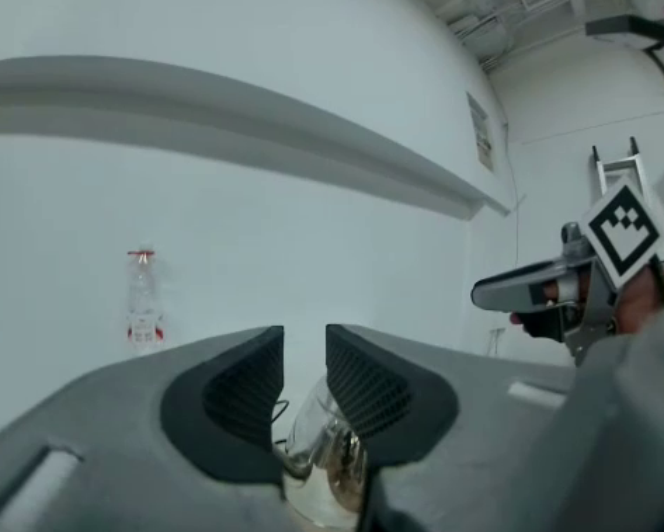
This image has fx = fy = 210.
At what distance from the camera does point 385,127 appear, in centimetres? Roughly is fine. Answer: approx. 58 cm
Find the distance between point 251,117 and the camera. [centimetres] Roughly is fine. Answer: approx. 48 cm
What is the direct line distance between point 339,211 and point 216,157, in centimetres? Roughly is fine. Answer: approx. 42 cm
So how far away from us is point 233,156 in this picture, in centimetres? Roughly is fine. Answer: approx. 49 cm
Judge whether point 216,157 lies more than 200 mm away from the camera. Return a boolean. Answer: true
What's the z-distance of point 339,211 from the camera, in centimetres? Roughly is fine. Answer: approx. 70 cm
